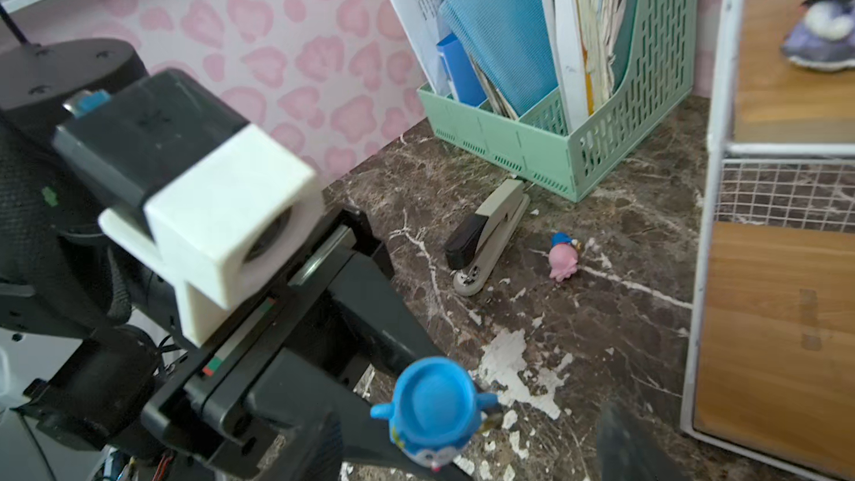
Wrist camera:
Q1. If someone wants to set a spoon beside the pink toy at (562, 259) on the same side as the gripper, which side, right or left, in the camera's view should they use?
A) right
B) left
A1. B

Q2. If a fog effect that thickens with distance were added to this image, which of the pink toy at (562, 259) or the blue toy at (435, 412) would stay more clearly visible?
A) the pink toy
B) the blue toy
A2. B

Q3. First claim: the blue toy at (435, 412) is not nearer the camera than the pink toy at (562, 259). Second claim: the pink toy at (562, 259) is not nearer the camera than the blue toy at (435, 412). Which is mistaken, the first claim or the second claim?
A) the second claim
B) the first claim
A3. B

